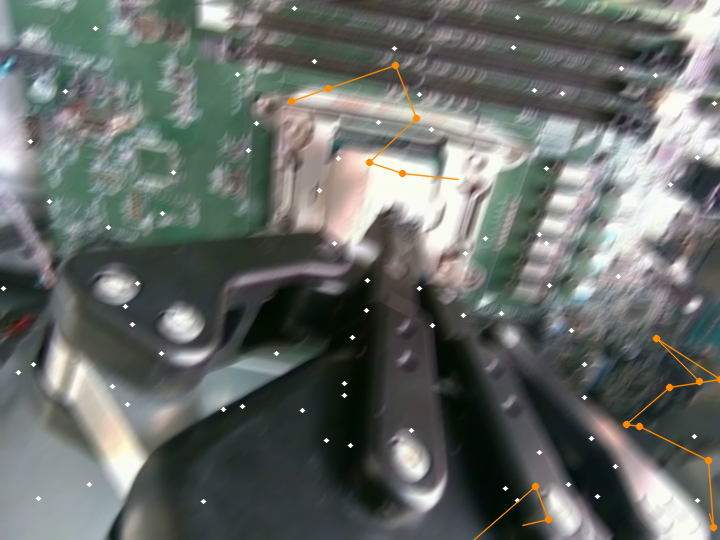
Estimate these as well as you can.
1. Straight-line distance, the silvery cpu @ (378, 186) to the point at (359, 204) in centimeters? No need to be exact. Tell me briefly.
Straight line: 1 cm.
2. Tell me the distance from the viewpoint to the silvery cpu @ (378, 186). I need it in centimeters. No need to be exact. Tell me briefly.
About 17 cm.
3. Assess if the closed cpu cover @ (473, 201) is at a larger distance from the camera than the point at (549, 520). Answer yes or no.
Yes
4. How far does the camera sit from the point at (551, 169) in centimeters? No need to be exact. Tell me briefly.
That's 17 cm.
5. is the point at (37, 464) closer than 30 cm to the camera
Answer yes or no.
Yes
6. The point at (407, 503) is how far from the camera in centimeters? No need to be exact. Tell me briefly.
It's about 6 cm away.
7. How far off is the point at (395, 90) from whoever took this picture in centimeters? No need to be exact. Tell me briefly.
Looks like 16 cm.
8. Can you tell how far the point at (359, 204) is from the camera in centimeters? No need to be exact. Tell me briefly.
Roughly 17 cm from the viewpoint.
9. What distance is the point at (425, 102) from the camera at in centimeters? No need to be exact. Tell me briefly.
The camera is 16 cm from the point at (425, 102).
